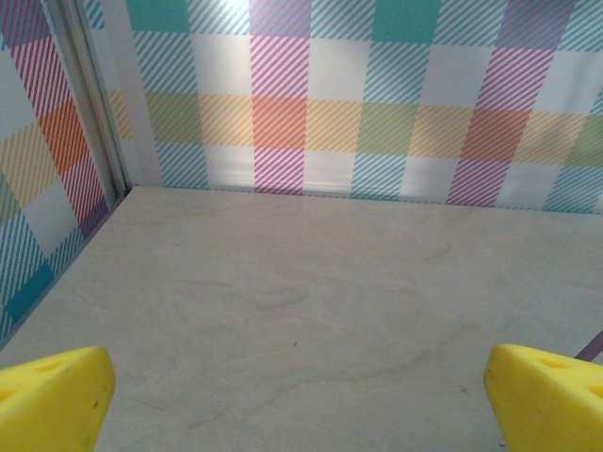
which farther the point at <338, 133> vs the point at <535, 326> = The point at <338, 133>
distance from camera to the point at <278, 240> = 55.8 centimeters
the point at <420, 95> depth (from camera) = 56.9 centimeters
